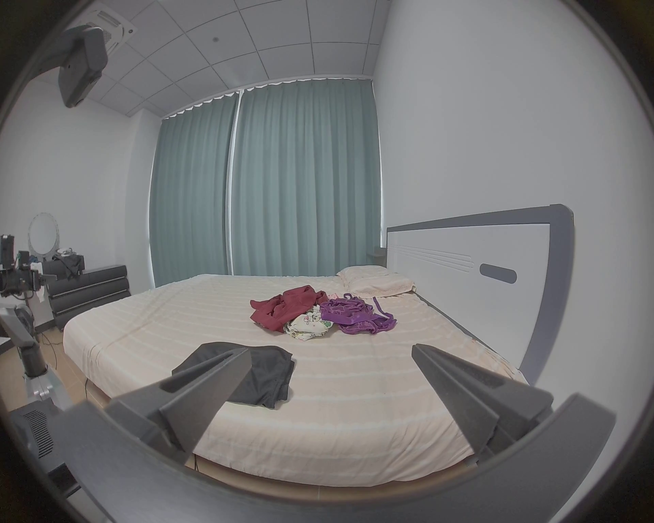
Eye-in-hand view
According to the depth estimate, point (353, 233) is 1.96 m from the camera.
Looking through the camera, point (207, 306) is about 0.89 m away.
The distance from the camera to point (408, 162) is 1.09 m.
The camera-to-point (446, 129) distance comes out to 0.60 m.
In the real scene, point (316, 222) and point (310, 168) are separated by 0.62 m, point to point.
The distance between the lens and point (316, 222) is 1.93 m.
